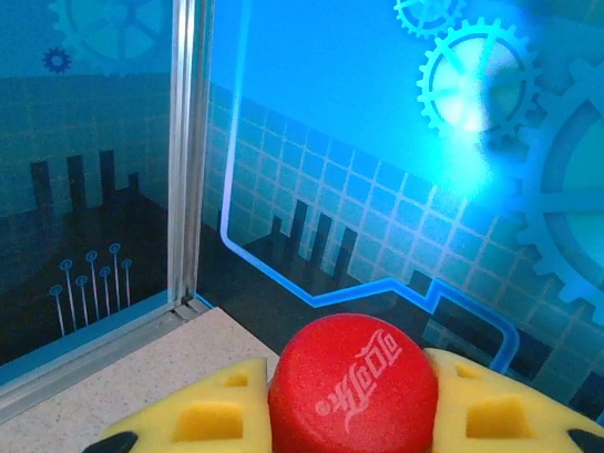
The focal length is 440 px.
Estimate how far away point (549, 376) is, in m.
0.47
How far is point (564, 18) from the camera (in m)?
0.37
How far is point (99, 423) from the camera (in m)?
0.57
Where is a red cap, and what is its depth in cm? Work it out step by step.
Pixel: (352, 399)
Edge pixels: (268, 398), (437, 398)
Span in the image = 437 - 268 = 169 px
Real span: about 3.0 cm
Depth = focal length * real span / span in the image = 440 * 3.0 / 169 = 7.8 cm
